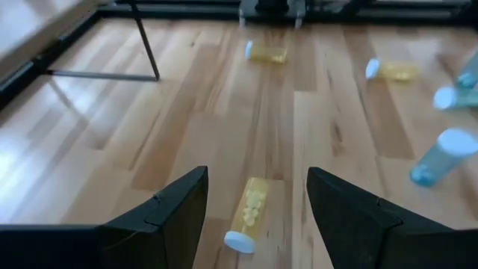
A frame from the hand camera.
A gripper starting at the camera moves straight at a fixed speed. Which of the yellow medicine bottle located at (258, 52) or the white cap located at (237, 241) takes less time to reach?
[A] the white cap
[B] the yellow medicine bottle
A
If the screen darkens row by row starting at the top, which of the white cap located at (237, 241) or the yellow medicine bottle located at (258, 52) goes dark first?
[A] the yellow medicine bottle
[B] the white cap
A
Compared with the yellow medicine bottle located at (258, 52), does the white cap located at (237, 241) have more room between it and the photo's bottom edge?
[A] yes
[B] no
B
